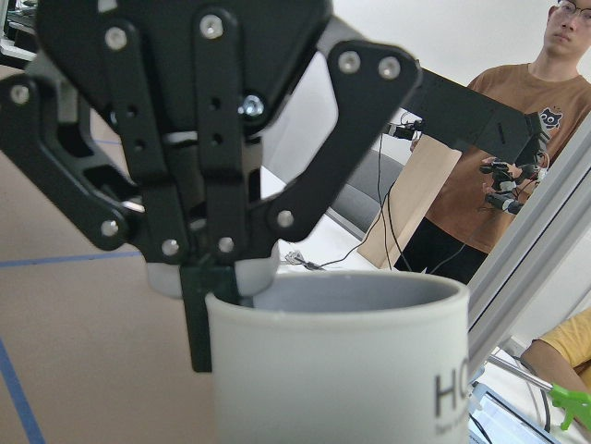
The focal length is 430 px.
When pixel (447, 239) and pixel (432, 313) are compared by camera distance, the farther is pixel (447, 239).
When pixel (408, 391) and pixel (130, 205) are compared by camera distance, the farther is pixel (130, 205).
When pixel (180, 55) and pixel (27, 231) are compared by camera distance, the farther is pixel (27, 231).
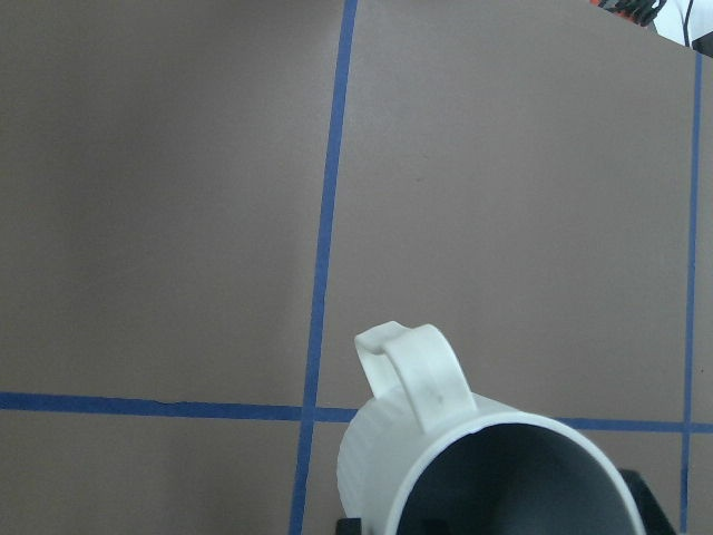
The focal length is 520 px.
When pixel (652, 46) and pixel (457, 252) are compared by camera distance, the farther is pixel (652, 46).
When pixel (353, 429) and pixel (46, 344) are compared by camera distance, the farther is pixel (46, 344).
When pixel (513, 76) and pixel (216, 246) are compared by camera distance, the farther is pixel (513, 76).
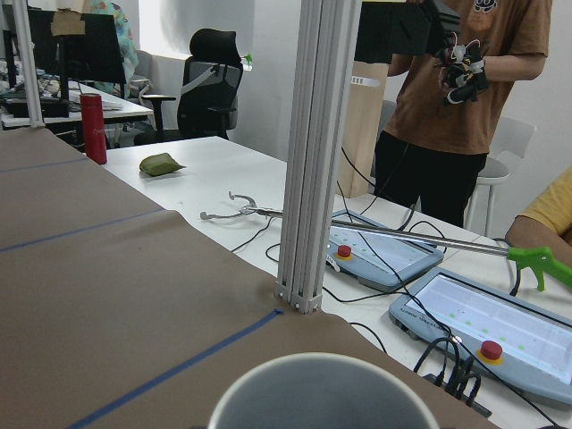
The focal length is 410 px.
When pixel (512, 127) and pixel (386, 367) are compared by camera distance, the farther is pixel (512, 127).
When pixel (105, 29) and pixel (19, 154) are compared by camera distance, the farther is pixel (105, 29).
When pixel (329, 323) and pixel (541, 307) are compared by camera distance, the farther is pixel (541, 307).
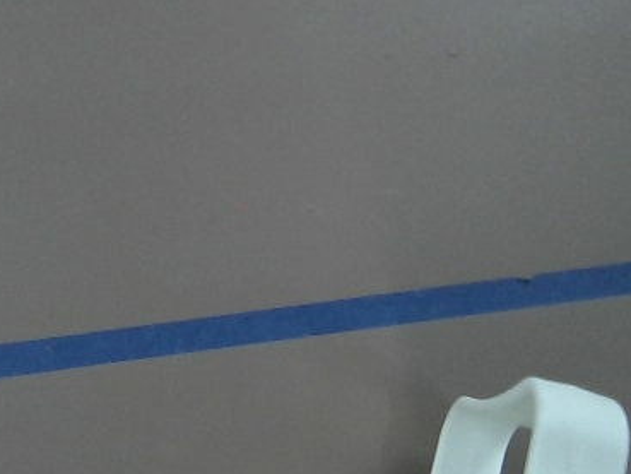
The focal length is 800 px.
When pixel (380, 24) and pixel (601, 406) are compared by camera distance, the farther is pixel (380, 24).
